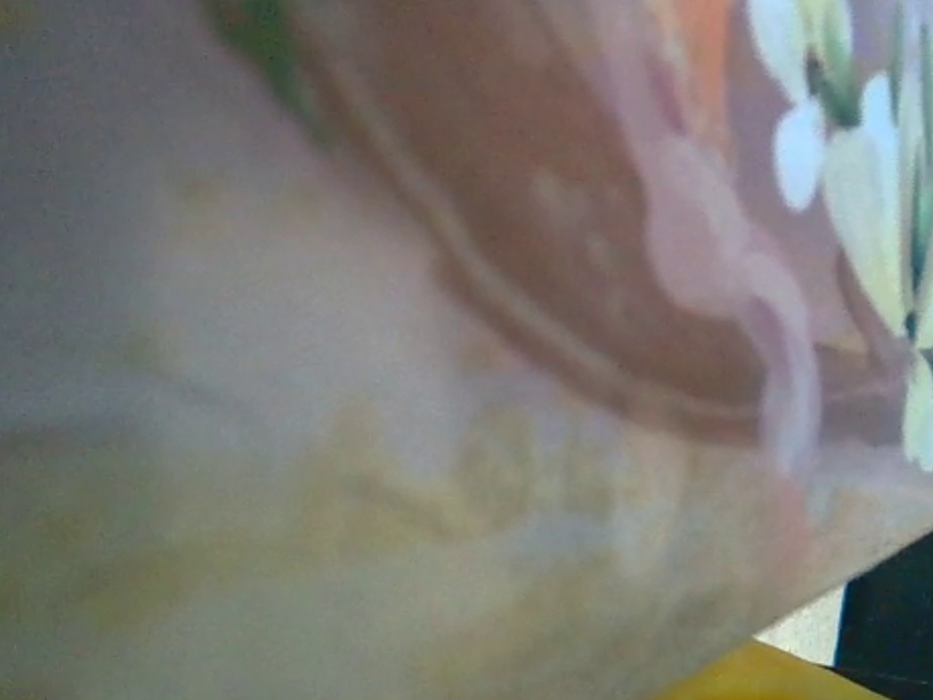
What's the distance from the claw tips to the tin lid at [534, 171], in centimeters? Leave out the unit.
6.2
